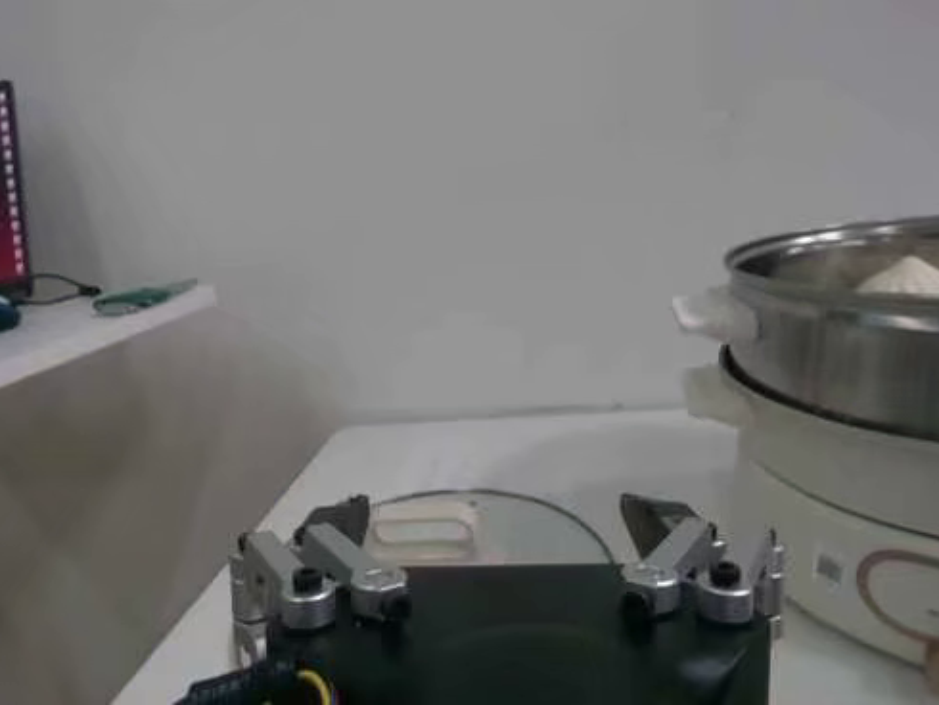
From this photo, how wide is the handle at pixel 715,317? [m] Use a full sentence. To fit around the handle at pixel 715,317, the fingers should spread 0.048 meters.
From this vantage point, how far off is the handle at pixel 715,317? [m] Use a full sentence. The handle at pixel 715,317 has a depth from the camera of 0.394 meters.
